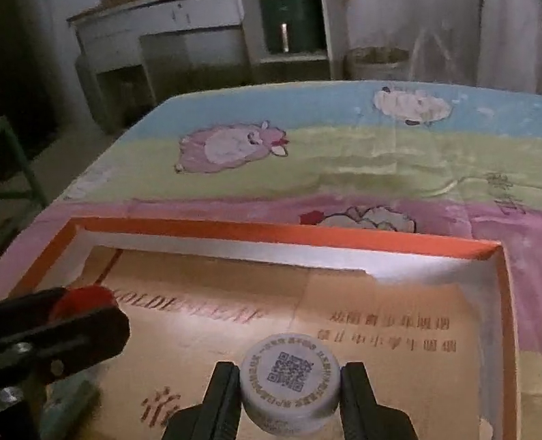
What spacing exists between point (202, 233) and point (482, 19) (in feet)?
4.25

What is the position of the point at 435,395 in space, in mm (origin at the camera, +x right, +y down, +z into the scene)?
(75, 79, 169)

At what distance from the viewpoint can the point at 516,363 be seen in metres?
0.14

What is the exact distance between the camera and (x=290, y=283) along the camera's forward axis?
0.25 meters

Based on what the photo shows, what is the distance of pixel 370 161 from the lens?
0.35 meters

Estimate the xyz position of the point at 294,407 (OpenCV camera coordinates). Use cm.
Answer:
(0.6, 4.9, 10.4)

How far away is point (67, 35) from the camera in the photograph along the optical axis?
2.26 metres

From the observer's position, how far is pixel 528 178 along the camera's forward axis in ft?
0.98

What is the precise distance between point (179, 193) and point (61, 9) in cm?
255.6

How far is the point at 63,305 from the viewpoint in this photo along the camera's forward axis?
0.16 m

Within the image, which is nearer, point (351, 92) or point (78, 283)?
point (78, 283)

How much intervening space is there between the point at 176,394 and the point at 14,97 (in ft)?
8.95

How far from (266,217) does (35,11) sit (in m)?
2.76

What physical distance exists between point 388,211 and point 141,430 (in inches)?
8.36

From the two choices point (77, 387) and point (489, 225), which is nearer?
point (77, 387)

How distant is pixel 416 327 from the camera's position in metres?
0.20

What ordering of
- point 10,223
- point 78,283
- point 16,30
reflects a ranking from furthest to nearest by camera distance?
point 16,30 → point 10,223 → point 78,283

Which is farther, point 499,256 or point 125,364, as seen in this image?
point 125,364

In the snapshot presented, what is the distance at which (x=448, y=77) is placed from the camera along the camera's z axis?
3.576 feet

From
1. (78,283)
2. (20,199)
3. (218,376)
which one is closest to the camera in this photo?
(218,376)

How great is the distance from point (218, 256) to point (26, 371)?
18.1 centimetres

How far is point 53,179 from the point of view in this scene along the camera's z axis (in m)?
1.99

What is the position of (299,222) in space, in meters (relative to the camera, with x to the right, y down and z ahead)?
(0.020, 0.002, 0.294)
